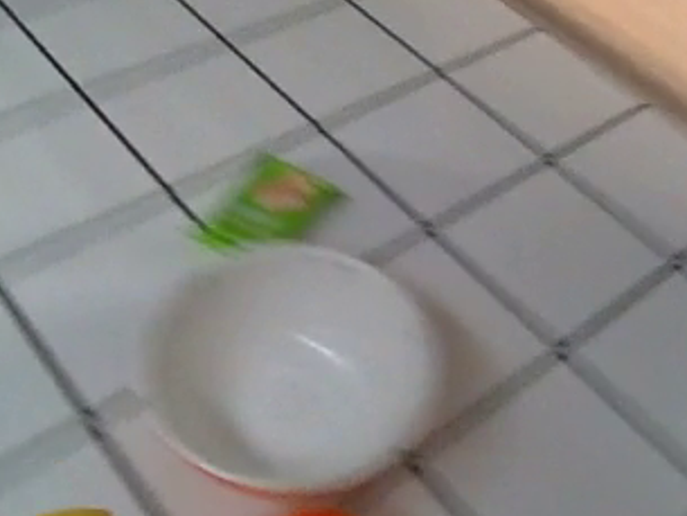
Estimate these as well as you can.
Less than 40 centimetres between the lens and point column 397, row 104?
no
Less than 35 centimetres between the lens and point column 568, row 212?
no
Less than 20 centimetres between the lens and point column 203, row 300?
no
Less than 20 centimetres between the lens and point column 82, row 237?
no
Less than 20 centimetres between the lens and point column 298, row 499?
no
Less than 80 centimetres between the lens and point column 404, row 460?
yes
